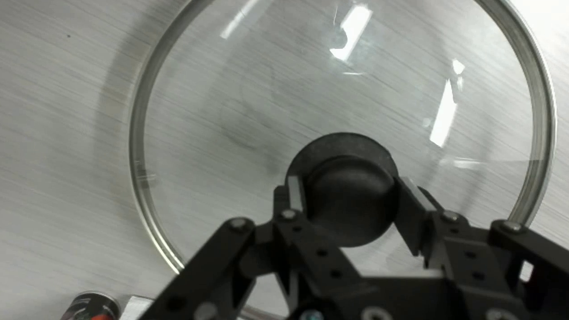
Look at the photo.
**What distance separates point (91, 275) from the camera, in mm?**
275

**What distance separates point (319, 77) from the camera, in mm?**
221

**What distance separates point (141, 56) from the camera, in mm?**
211

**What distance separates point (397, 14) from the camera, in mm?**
206

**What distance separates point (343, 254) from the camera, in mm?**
96

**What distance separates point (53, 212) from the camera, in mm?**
251

